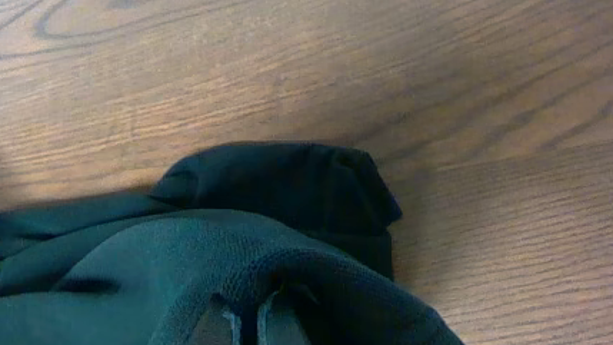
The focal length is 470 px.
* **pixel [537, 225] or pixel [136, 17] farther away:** pixel [136, 17]
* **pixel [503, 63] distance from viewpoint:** 34.7 centimeters
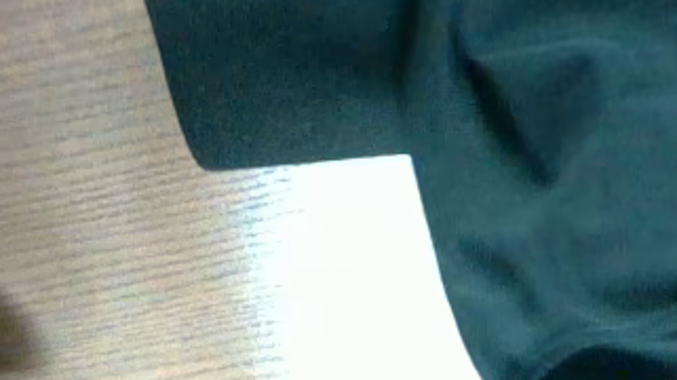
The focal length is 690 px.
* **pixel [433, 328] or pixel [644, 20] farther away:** pixel [433, 328]
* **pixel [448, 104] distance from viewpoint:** 18.1 centimeters
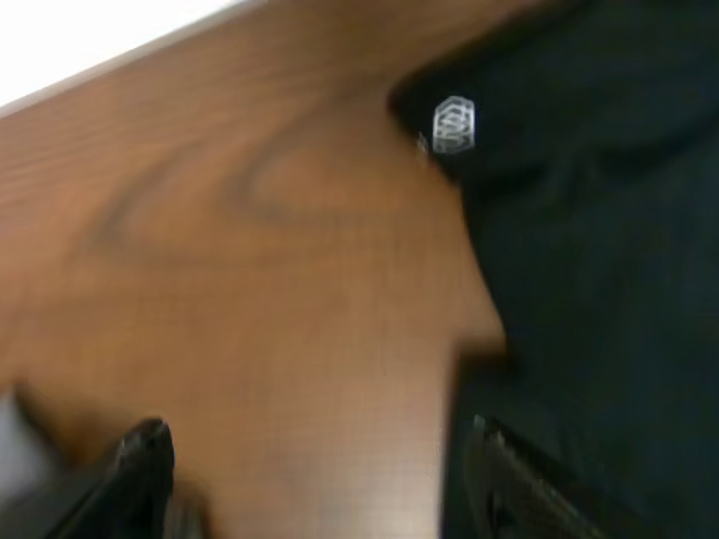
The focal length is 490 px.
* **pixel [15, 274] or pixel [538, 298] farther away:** pixel [15, 274]
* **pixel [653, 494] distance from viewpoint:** 22.7 centimeters
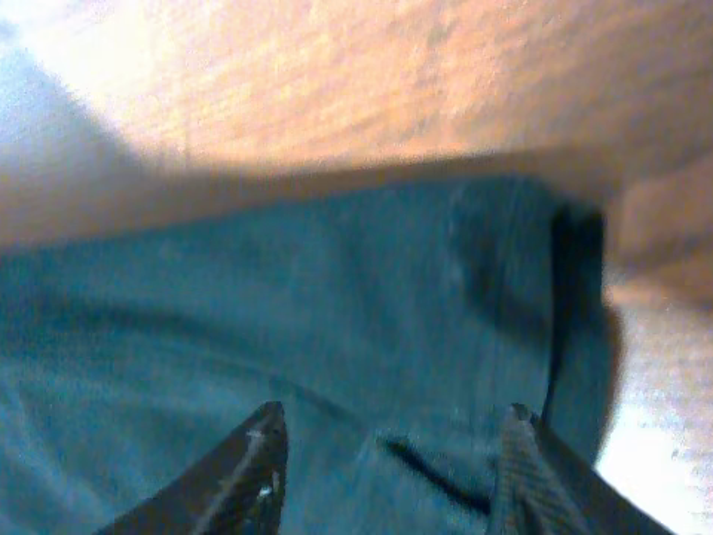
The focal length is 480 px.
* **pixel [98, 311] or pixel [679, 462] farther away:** pixel [98, 311]
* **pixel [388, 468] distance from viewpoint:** 17.7 centimeters
